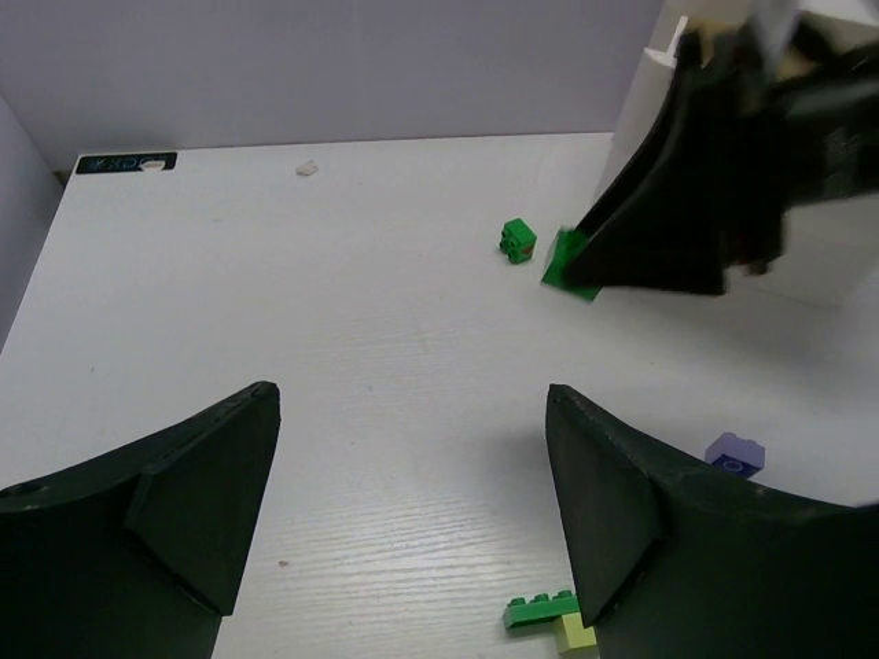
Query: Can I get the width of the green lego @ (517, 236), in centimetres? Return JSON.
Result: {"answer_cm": 3.7}
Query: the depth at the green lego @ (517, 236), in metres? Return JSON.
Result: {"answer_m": 0.539}
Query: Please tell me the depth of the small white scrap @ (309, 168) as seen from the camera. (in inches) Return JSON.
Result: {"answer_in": 25.0}
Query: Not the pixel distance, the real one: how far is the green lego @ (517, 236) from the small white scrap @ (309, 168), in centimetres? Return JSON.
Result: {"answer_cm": 26.7}
